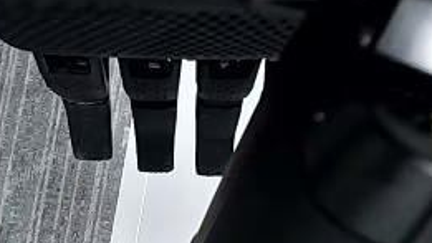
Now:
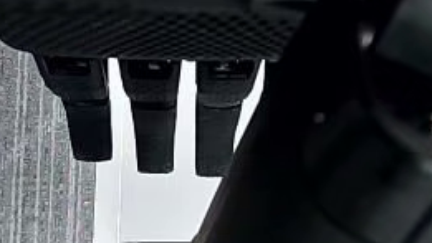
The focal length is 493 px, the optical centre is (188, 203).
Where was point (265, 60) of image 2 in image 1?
on the gripper
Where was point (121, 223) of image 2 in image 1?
out of view
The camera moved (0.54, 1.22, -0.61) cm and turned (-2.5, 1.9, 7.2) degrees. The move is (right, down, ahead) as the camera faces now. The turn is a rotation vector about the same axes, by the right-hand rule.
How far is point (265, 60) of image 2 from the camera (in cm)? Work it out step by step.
Same point in image 1: it moves with the camera, so can't triangulate
Estimated depth ~ 8.6 cm
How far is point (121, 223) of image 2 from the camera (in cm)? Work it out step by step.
Same point in image 1: out of view, so can't triangulate
Estimated depth ~ 54.9 cm
